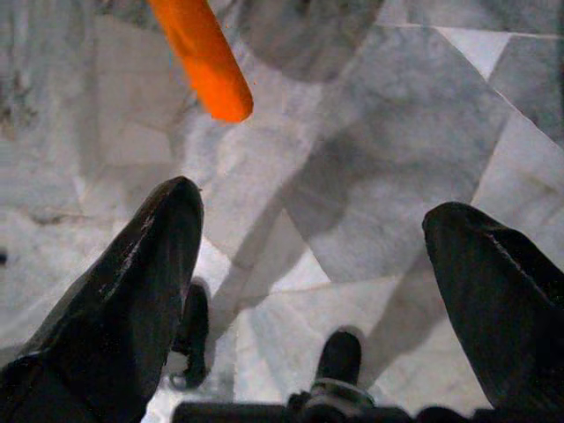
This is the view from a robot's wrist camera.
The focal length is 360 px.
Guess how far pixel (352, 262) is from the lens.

Approximately 649 millimeters.

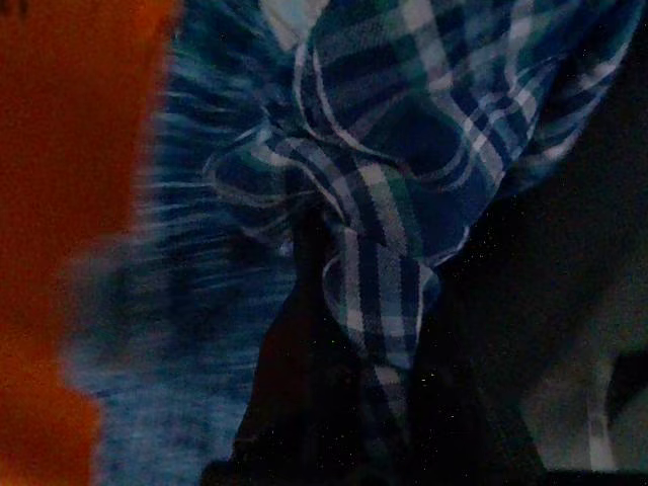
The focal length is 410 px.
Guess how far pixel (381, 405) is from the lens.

Approximately 60 millimeters.

